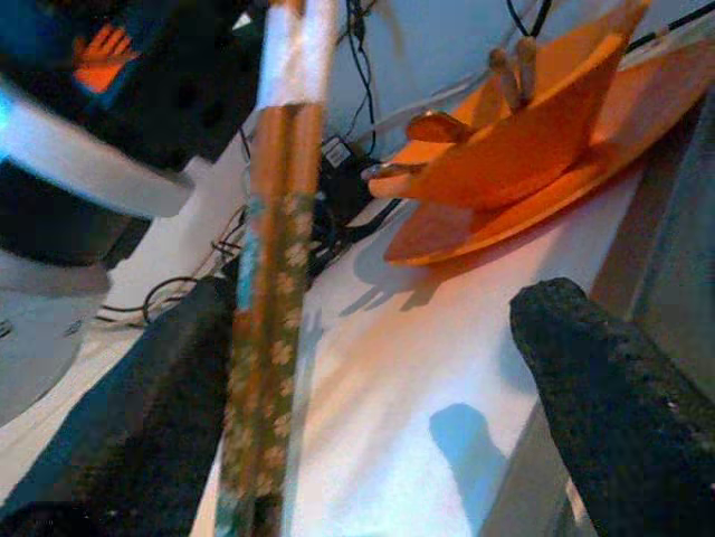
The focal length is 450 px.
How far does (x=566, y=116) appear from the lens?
23.3 cm

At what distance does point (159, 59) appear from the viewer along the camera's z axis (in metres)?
0.090

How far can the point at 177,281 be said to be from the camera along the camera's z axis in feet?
2.203

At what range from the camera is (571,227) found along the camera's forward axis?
231 millimetres

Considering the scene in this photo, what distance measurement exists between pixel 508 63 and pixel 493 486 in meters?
0.149

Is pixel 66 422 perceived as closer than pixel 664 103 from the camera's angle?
Yes

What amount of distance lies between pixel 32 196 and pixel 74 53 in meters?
0.033

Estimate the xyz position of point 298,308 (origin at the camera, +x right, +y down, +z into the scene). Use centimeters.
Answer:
(-1.1, 0.9, 8.7)

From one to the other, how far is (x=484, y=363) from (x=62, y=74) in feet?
0.542

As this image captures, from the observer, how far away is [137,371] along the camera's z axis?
6.4cm

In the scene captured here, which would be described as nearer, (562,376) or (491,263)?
(562,376)

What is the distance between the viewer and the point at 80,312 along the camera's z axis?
11.6 cm

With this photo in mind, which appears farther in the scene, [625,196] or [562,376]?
[625,196]

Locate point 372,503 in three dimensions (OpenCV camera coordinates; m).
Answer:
(0.006, 0.086, 0.161)

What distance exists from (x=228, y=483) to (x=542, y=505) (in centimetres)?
8.3

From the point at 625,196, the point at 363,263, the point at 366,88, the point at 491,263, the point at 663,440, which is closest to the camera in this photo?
the point at 663,440

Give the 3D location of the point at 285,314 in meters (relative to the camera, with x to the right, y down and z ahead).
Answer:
(-0.013, 0.010, 0.085)

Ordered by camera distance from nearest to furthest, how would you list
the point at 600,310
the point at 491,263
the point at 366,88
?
the point at 600,310, the point at 491,263, the point at 366,88

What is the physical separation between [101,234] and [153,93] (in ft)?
0.134

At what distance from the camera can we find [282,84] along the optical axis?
89 mm

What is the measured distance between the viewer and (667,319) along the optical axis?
14.4cm

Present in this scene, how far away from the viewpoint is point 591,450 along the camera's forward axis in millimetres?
73

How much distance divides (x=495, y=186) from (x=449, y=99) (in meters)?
0.311
